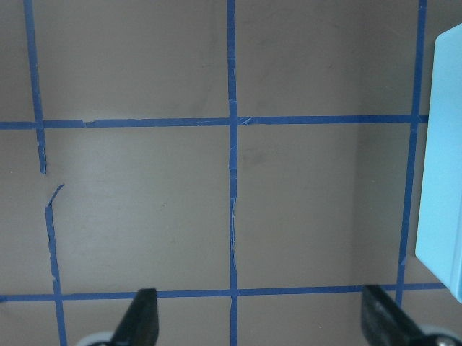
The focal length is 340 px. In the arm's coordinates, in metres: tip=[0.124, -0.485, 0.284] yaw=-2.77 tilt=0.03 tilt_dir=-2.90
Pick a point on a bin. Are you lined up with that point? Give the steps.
Bin: at (445, 143)
Spot straight below the gripper: (235, 191)
Offset right in the image ≈ 0.251 m
Offset up in the image ≈ 0.059 m
Image right, in the arm's axes = (cos(yaw), sin(yaw)) = (cos(-2.77), sin(-2.77)) = (-0.932, -0.363)
Image up, in the arm's axes = (-sin(yaw), cos(yaw)) = (0.363, -0.932)
Move = offset right × image right + offset up × image up = 0.251 × (-0.932, -0.363) + 0.059 × (0.363, -0.932) = (-0.213, -0.146) m
New position = tip + move = (0.124, -0.485) + (-0.213, -0.146) = (-0.089, -0.631) m
Distance to move = √((-0.213)² + (-0.146)²) = 0.258 m
Lined up (within 0.02 m)? 0.258 ≥ 0.02, so no
